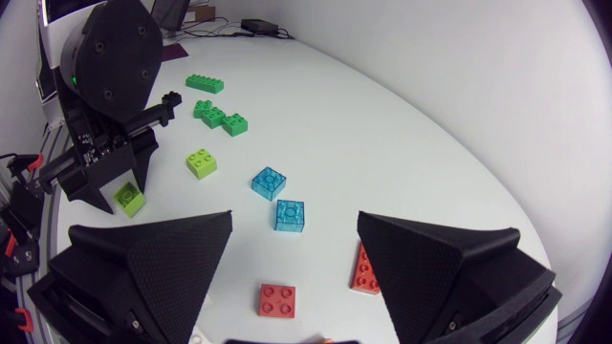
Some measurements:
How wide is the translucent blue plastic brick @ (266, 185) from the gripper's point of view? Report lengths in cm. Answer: 3.3 centimeters, roughly.
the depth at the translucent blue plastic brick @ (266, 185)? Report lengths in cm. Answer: Approximately 26.1 centimeters.
